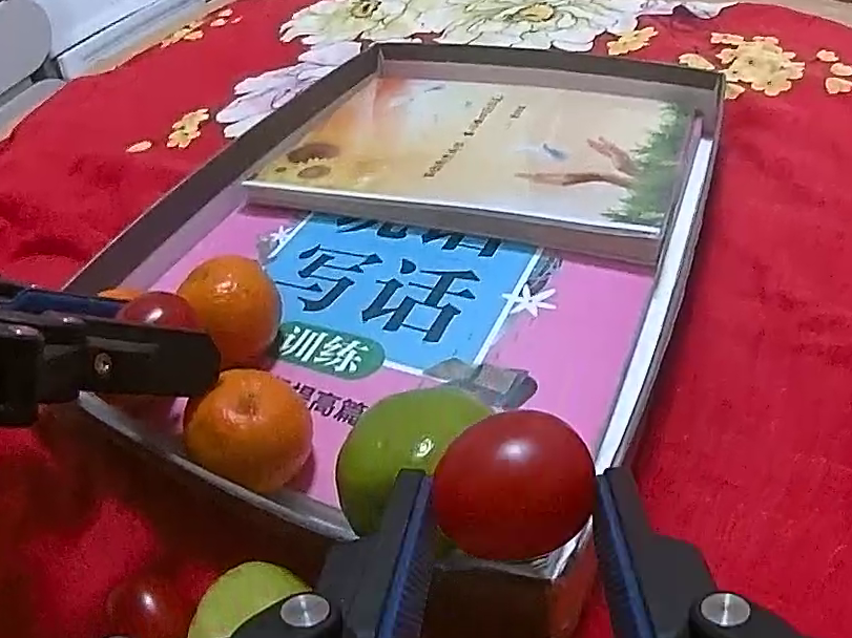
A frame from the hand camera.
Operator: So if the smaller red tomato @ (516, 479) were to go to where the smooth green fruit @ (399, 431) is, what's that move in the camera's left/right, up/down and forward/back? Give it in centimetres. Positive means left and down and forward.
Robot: (2.7, -0.1, 3.9)
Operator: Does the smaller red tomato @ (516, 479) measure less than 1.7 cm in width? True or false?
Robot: false
